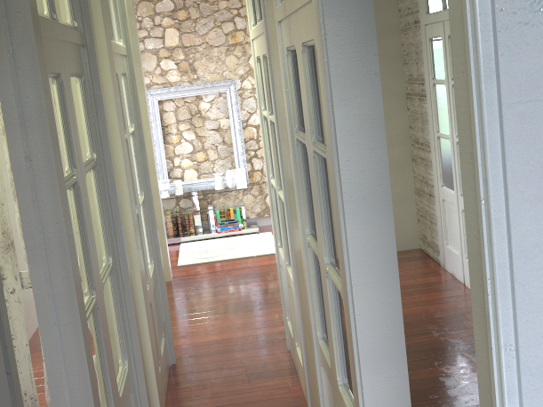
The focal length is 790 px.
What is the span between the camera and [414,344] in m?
5.22

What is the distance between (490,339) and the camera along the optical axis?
1.07 metres

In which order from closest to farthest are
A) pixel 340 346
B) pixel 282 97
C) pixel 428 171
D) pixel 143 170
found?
pixel 340 346, pixel 282 97, pixel 143 170, pixel 428 171

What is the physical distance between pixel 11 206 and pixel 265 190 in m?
3.90

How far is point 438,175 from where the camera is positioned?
21.9ft

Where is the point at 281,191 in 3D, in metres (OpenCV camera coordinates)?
(0.06, -0.07, 4.53)

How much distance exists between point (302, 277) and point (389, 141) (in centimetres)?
399

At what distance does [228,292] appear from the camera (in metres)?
6.90

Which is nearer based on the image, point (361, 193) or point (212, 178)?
point (361, 193)

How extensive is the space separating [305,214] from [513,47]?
236 centimetres

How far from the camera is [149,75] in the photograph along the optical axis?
917 cm

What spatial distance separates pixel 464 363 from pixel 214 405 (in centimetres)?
153

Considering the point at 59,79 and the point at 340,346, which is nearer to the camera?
the point at 59,79

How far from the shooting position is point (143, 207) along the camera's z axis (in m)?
5.02

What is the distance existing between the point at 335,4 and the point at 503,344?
1.30m

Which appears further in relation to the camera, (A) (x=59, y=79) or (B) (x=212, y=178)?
(B) (x=212, y=178)

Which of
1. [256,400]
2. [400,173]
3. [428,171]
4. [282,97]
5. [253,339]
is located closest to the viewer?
[282,97]

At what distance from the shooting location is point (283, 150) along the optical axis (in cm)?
384

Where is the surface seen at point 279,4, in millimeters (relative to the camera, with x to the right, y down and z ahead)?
(32, -810, 3202)

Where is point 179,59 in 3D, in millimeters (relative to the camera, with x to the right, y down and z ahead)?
(-1076, -1685, 9183)

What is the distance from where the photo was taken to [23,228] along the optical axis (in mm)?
2148

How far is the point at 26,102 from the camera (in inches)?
82.4

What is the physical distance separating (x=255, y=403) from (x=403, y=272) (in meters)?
2.70
